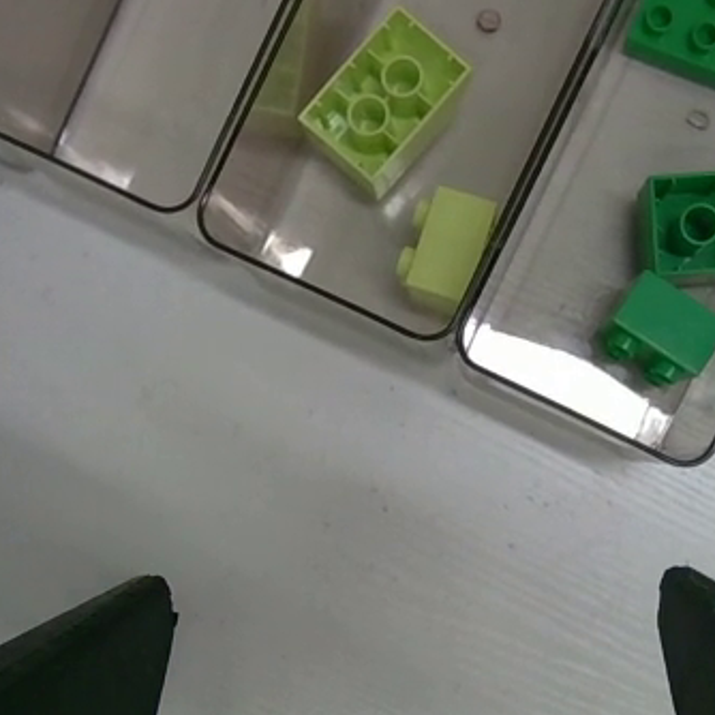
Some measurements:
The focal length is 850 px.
So how far away from us is the yellow-green lego at (454,219) in this picture in inches? No need to be exact. 10
Tell me the distance between the camera and the green lego at (711,26). Measure in inches. No need to be exact. 11
